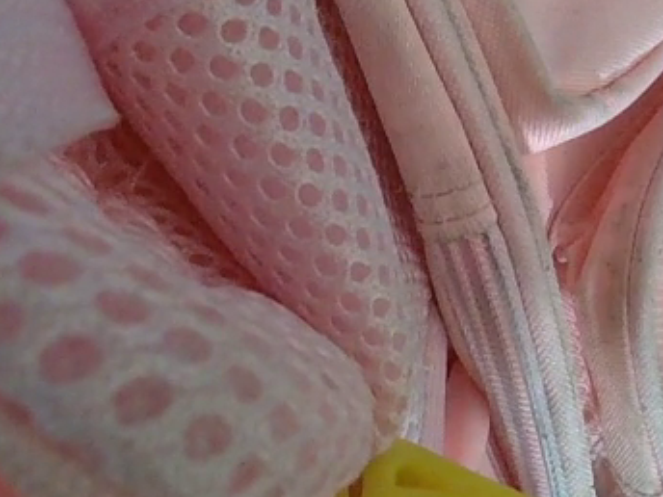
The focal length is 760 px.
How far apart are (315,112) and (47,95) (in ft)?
0.092

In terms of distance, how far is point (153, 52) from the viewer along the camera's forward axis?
7.4 cm

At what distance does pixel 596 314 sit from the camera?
146 millimetres

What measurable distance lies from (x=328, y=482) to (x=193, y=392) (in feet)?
0.054

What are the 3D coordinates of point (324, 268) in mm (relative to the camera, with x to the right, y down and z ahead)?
(-1, 2, 81)

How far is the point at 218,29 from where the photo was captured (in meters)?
0.074

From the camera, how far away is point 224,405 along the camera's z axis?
63mm

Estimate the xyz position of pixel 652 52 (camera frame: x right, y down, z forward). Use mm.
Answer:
(65, -40, 149)

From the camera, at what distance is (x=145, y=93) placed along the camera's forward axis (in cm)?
7.6

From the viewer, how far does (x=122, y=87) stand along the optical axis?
0.249 feet

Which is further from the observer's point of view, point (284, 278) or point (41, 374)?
point (284, 278)

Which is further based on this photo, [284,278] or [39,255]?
[284,278]

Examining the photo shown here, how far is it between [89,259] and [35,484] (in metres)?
0.017

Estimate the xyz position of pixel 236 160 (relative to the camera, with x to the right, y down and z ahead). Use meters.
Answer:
(-0.010, -0.009, 0.077)

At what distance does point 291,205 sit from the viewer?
7.9cm

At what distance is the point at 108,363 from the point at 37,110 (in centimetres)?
2.1

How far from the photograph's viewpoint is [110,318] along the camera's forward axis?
0.060 meters

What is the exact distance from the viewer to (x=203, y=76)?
0.245 feet
